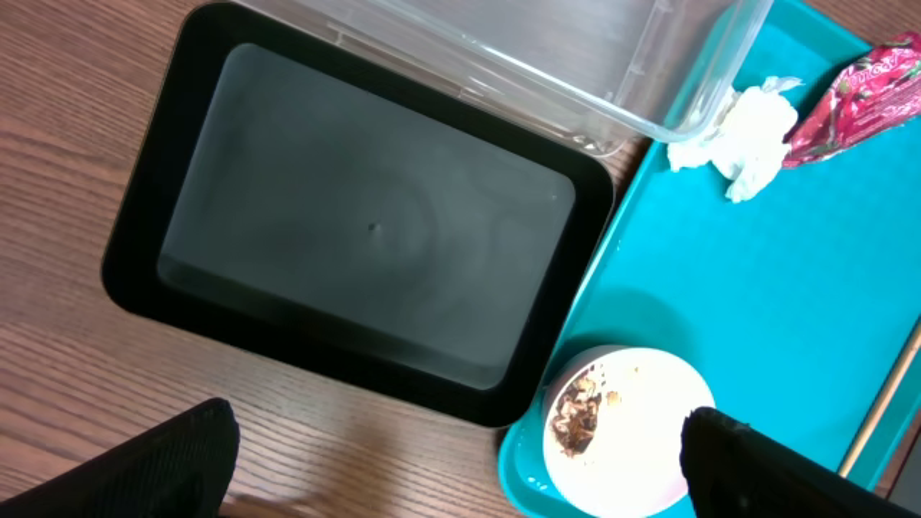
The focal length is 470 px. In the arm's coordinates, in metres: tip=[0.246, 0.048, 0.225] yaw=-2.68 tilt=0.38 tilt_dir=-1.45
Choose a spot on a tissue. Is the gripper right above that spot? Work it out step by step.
Tissue: pixel (740, 144)
Going straight down, the gripper lands at: (416, 275)
Error right in the picture: about 0.217 m
Error up in the picture: about 0.092 m
Picture right, in the arm's axes = (cos(yaw), sin(yaw)) = (cos(-2.68), sin(-2.68)) = (-0.895, -0.445)
Picture up, in the arm's axes = (-sin(yaw), cos(yaw)) = (0.445, -0.895)
Move = error right * picture right + error up * picture up = 0.217 * (-0.895, -0.445) + 0.092 * (0.445, -0.895) = (-0.153, -0.179) m
Target = tip + move = (0.246, 0.048) + (-0.153, -0.179) = (0.093, -0.131) m
Length of the move = sqrt((-0.153)^2 + (-0.179)^2) = 0.235 m
Lined up (within 0.02 m)? 0.235 >= 0.02, so no
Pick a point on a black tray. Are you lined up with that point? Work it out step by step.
Black tray: pixel (360, 228)
Going straight down, the gripper lands at: (416, 275)
Error right in the picture: about -0.037 m
Error up in the picture: about 0.033 m
Picture right, in the arm's axes = (cos(yaw), sin(yaw)) = (cos(-2.68), sin(-2.68)) = (-0.895, -0.445)
Picture up, in the arm's axes = (-sin(yaw), cos(yaw)) = (0.445, -0.895)
Move = error right * picture right + error up * picture up = -0.037 * (-0.895, -0.445) + 0.033 * (0.445, -0.895) = (0.048, -0.013) m
Target = tip + move = (0.246, 0.048) + (0.048, -0.013) = (0.294, 0.035) m
Length of the move = sqrt(0.048^2 + (-0.013)^2) = 0.050 m
Lined up (within 0.02 m)? 0.050 >= 0.02, so no
